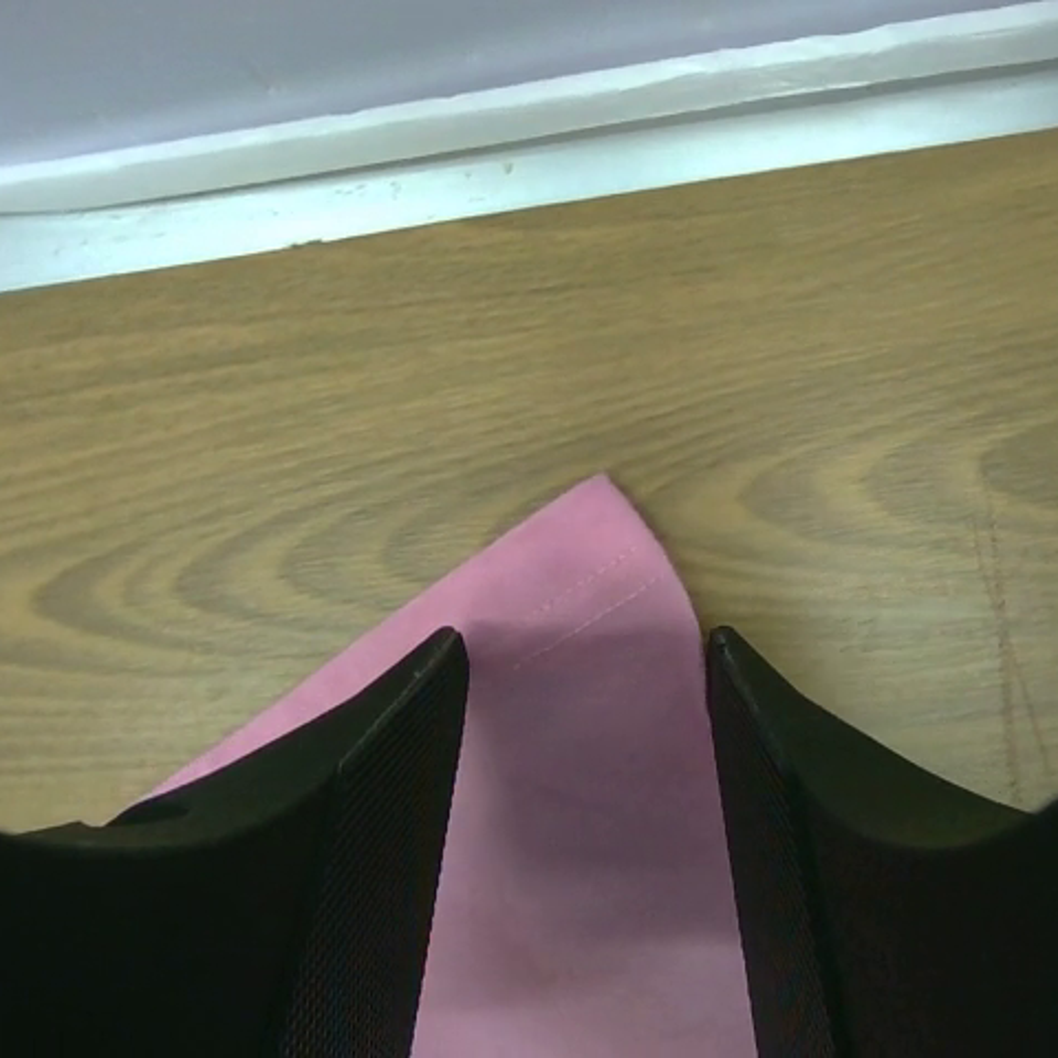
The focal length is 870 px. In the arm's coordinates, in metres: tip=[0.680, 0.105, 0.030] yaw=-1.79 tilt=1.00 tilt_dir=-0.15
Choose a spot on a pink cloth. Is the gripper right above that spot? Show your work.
Pink cloth: at (583, 942)
Where the gripper would land: (585, 647)
Error right in the picture ≈ -0.001 m
Error up in the picture ≈ -0.051 m
Picture right, in the arm's axes = (cos(yaw), sin(yaw)) = (cos(-1.79), sin(-1.79)) = (-0.217, -0.976)
Picture up, in the arm's axes = (-sin(yaw), cos(yaw)) = (0.976, -0.217)
Move = error right * picture right + error up * picture up = -0.001 * (-0.217, -0.976) + (-0.051) * (0.976, -0.217) = (-0.050, 0.012) m
Target = tip + move = (0.680, 0.105) + (-0.050, 0.012) = (0.630, 0.117) m
Distance to move = sqrt((-0.050)^2 + 0.012^2) = 0.051 m
Lined up (within 0.02 m)? 0.051 >= 0.02, so no
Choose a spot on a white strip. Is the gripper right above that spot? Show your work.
White strip: at (481, 122)
Where the gripper would land: (585, 647)
Error right in the picture ≈ -0.020 m
Error up in the picture ≈ 0.101 m
Picture right, in the arm's axes = (cos(yaw), sin(yaw)) = (cos(-1.79), sin(-1.79)) = (-0.217, -0.976)
Picture up, in the arm's axes = (-sin(yaw), cos(yaw)) = (0.976, -0.217)
Move = error right * picture right + error up * picture up = -0.020 * (-0.217, -0.976) + 0.101 * (0.976, -0.217) = (0.103, -0.002) m
Target = tip + move = (0.680, 0.105) + (0.103, -0.002) = (0.783, 0.103) m
Distance to move = sqrt(0.103^2 + (-0.002)^2) = 0.103 m
Lined up (within 0.02 m)? 0.103 >= 0.02, so no
